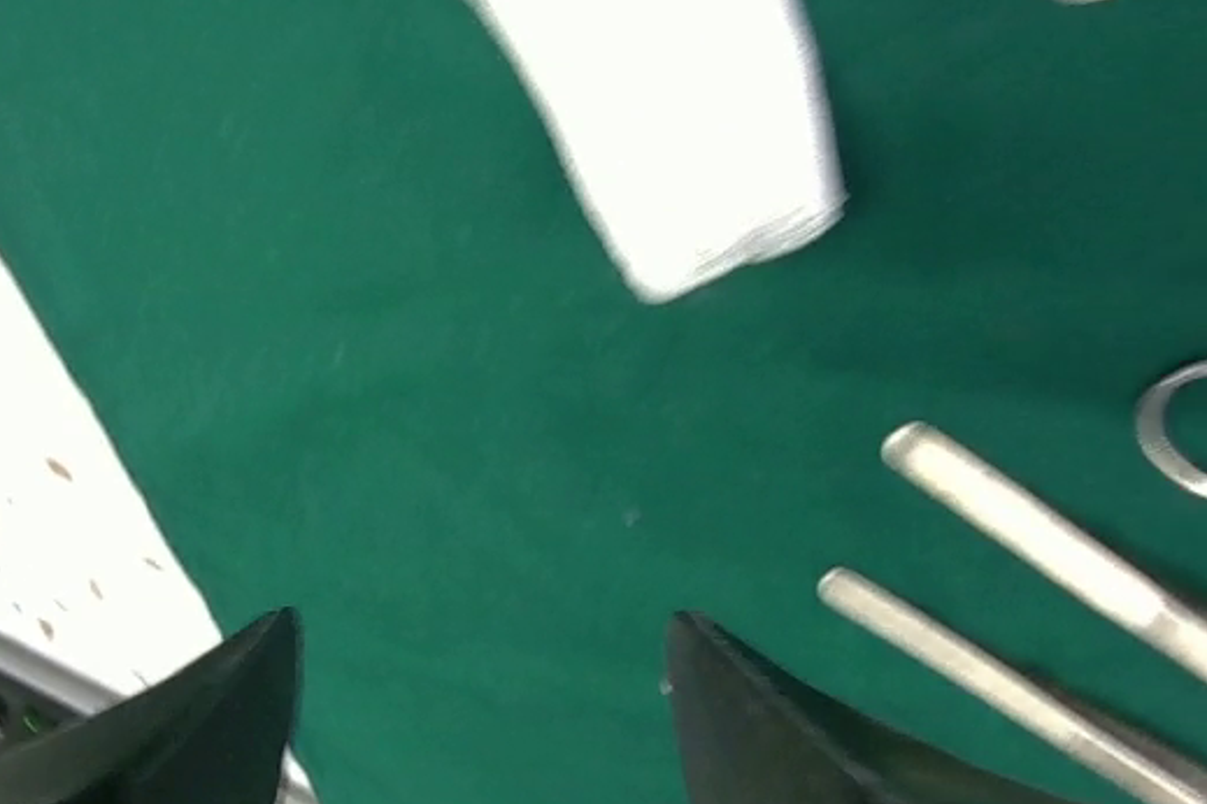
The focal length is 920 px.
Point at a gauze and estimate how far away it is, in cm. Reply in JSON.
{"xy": [659, 103], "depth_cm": 16.4}
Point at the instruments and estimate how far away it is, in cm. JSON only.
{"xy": [1059, 549], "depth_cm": 17.3}
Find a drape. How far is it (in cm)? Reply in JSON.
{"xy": [359, 347], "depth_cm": 24.8}
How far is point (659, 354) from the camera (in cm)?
19.9
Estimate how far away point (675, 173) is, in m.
0.169
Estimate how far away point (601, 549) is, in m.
0.244
